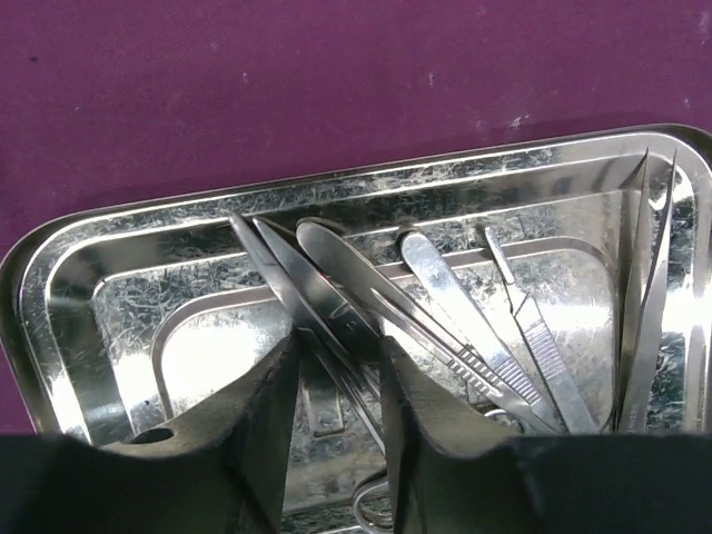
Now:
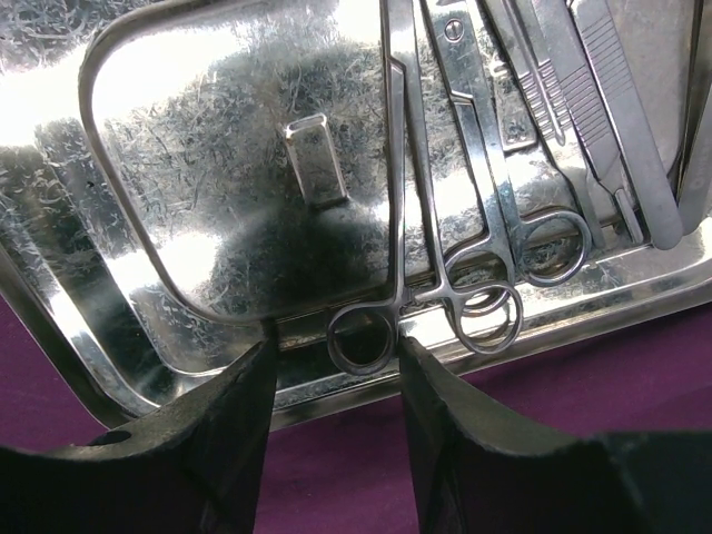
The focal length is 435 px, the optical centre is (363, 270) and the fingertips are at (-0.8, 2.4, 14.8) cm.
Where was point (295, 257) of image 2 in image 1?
[297, 469]
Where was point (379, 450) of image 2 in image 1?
out of view
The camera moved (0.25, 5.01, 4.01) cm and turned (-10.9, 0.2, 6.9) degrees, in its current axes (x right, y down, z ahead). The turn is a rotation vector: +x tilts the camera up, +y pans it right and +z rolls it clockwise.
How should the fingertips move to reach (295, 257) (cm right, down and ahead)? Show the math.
Match in image 1: (297, 469)
Lens distortion: small
With the camera's turn undone = (297, 469) rotated by (10.9, -0.2, -6.9) degrees = (318, 382)
Shift in y = 382 - 257 = 125 px
Pixels from centre = 382 - 270 = 112 px
Depth = (focal length * move down - pixels from centre * move ahead) / shift = (435 * 5.01 - 112 * 4.01) / 125 = (2179.35 - 449.12) / 125 = 1730.23 / 125 = 13.8 cm
Right of the camera = (x - centre x) * depth / focal length = (295 - 363) * 13.8 / 435 = -2.2 cm
Down from the camera = (y - centre y) * depth / focal length = (257 - 270) * 13.8 / 435 = -0.4 cm
Offset = (right, down, depth) - fingertips = (-2.2, -0.4, 13.8) - (-0.8, 2.4, 14.8) = (-1.4, -2.8, -1.0) cm
Would closing now pinch that exact spot? no
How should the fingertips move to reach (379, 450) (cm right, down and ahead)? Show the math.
Match in image 1: out of view, so can't triangulate
Estimated depth ≈ 16.5 cm
Right of the camera = (x - centre x) * depth / focal length = (379 - 363) * 16.5 / 435 = 0.6 cm
Down from the camera = (y - centre y) * depth / focal length = (450 - 270) * 16.5 / 435 = 6.8 cm
Offset = (right, down, depth) - fingertips = (0.6, 6.8, 16.5) - (-0.8, 2.4, 14.8) = (1.4, 4.4, 1.7) cm
Would closing now pinch that exact spot? no
